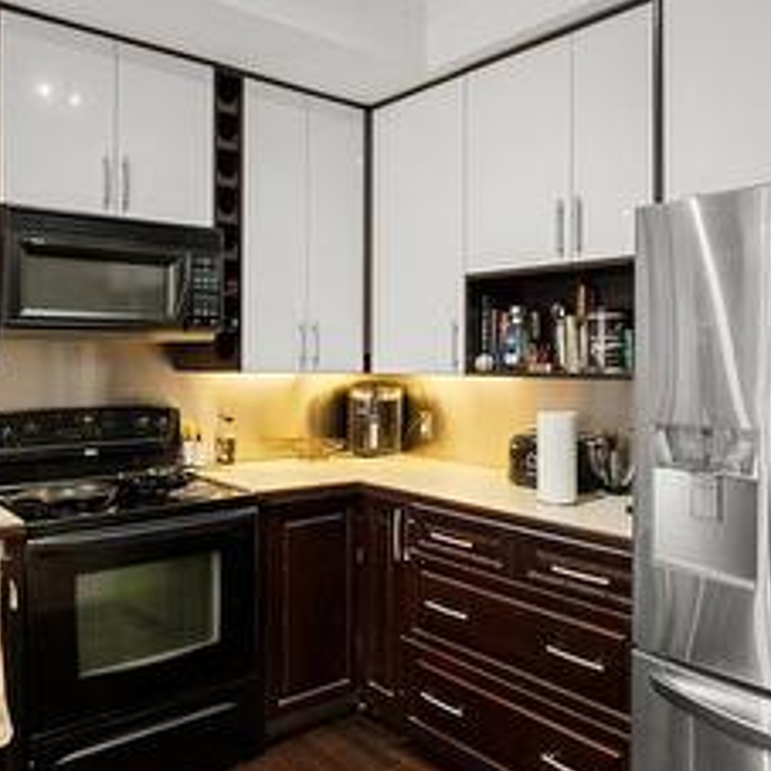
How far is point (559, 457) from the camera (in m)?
2.451
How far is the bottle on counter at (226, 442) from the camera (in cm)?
325.8
